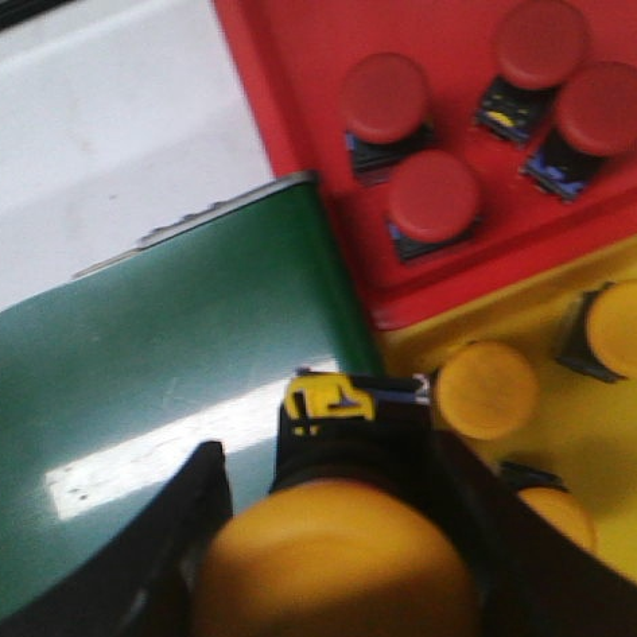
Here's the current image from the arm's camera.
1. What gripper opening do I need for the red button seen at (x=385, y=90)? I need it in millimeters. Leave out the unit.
35
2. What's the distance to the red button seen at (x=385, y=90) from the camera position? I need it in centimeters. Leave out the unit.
26.5
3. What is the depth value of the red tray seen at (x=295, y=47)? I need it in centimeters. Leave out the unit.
35.2
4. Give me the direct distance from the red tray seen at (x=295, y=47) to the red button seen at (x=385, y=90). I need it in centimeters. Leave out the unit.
10.9
